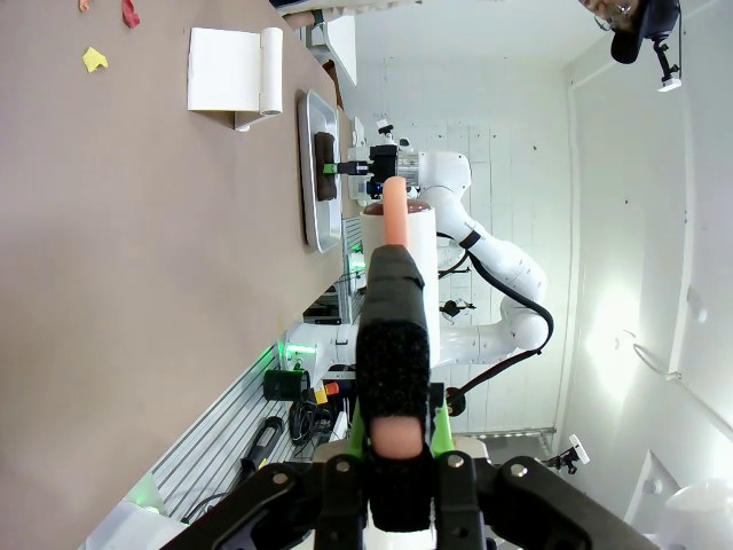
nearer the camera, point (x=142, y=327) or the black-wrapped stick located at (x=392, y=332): The black-wrapped stick located at (x=392, y=332)
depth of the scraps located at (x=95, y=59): 24.5 centimeters
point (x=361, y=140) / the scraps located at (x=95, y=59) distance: 263.5 centimeters
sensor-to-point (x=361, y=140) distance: 275.3 centimeters
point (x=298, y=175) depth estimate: 81.9 centimeters
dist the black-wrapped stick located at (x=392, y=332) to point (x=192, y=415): 39.4 centimeters
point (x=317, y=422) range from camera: 131.7 centimeters
